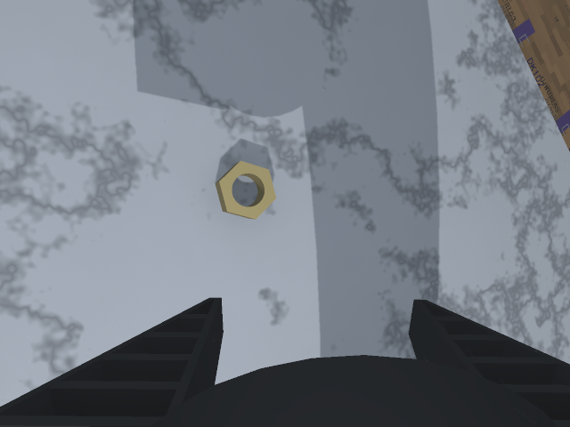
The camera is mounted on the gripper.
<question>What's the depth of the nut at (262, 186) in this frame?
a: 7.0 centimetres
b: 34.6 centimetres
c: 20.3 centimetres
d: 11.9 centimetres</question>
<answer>c: 20.3 centimetres</answer>
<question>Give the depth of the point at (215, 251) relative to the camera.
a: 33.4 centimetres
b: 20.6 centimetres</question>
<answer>b: 20.6 centimetres</answer>
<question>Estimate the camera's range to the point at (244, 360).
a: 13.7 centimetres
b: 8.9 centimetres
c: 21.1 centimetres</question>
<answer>c: 21.1 centimetres</answer>
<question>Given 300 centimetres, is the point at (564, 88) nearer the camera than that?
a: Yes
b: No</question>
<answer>a: Yes</answer>
